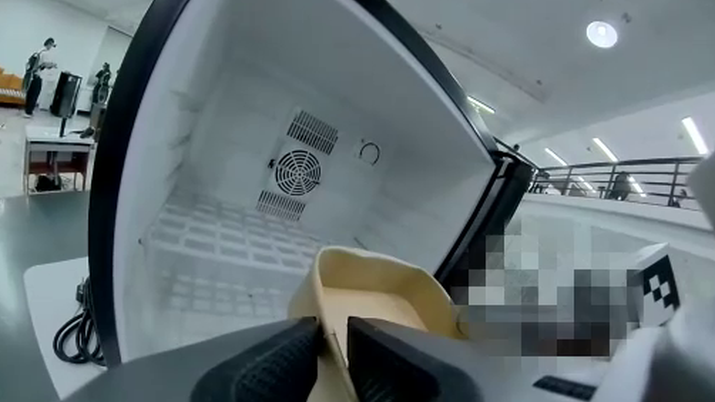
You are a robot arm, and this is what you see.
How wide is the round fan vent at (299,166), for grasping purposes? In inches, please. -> Maybe 3.0 in.
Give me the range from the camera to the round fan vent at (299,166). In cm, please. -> Depth: 35.2 cm.
